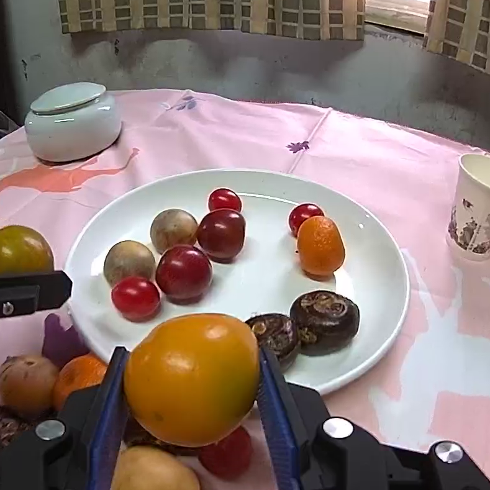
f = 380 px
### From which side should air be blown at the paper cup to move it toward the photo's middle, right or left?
Right.

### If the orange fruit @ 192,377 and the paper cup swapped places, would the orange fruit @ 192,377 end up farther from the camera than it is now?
Yes.

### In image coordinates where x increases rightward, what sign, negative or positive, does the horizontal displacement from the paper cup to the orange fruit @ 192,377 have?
Negative.

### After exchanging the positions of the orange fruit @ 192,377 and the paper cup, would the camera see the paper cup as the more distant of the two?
No.

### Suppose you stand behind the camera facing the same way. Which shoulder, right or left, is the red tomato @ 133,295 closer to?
Left.

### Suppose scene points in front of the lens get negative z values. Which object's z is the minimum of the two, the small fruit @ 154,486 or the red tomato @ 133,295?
The red tomato.

